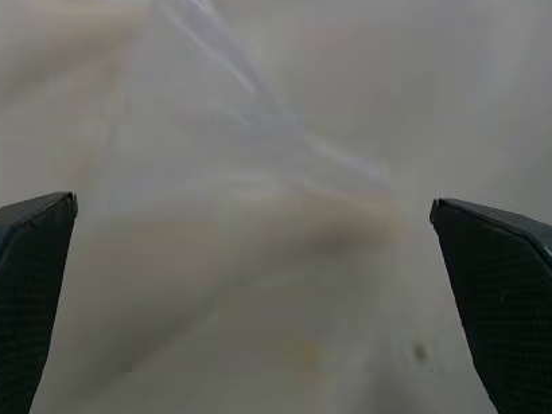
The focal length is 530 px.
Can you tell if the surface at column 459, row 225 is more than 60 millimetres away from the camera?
Yes.
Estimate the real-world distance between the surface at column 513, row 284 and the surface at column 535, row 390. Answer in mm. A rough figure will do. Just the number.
14
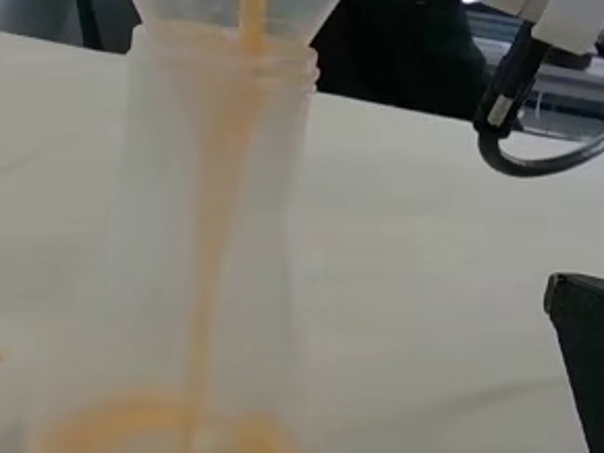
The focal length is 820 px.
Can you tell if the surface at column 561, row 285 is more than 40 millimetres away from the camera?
Yes.
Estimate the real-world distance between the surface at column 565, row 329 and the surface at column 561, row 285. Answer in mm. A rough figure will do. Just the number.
5
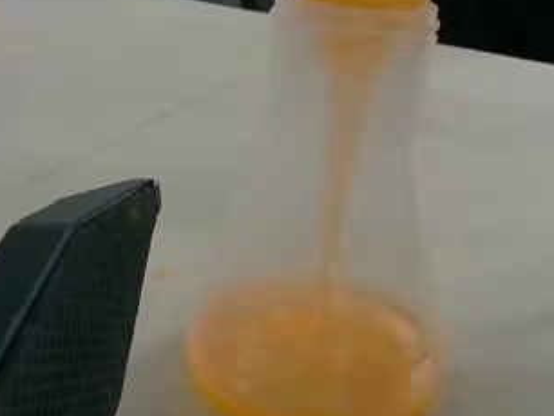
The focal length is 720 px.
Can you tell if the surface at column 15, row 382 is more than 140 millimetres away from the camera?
No.
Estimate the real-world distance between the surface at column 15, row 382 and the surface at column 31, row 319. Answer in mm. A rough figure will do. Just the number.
6
